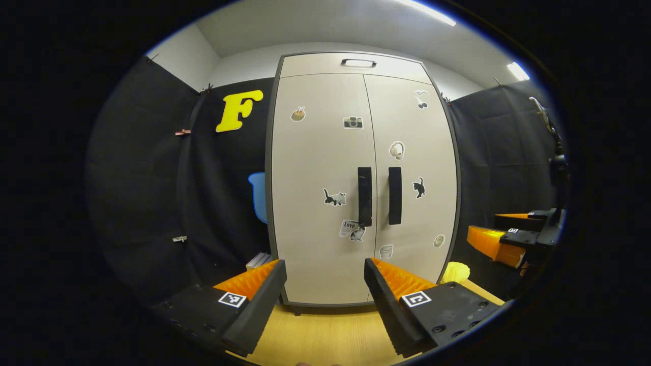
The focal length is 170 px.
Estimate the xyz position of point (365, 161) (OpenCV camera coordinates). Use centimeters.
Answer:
(9.9, -6.0, 36.9)

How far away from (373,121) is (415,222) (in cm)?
31.2

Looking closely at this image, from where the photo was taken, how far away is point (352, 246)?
374mm

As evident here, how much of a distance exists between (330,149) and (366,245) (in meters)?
0.282

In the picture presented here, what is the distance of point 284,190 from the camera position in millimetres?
380

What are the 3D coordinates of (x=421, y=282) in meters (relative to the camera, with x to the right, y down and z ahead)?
(0.073, 0.083, 0.084)

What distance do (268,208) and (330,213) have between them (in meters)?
0.154

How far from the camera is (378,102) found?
0.368 m

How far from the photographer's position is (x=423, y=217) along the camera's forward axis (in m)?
0.357

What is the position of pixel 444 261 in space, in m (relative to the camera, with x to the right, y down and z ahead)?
(0.367, 0.265, 0.341)

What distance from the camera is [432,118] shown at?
36.1cm

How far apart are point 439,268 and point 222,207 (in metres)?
1.028

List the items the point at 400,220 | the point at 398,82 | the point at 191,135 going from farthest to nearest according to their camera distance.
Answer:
1. the point at 191,135
2. the point at 398,82
3. the point at 400,220

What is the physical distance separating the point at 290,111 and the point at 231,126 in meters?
0.618

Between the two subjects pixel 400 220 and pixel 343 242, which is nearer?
pixel 400 220

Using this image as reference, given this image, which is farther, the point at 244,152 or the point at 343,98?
the point at 244,152

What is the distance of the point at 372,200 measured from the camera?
362 millimetres

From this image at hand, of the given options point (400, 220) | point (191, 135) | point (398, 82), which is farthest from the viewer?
point (191, 135)

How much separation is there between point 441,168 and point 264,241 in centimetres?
87.3

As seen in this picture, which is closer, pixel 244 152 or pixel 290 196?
pixel 290 196

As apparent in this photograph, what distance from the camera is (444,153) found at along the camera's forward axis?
35.2 cm

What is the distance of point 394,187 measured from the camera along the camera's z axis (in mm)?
325

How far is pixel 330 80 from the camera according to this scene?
37.6 centimetres
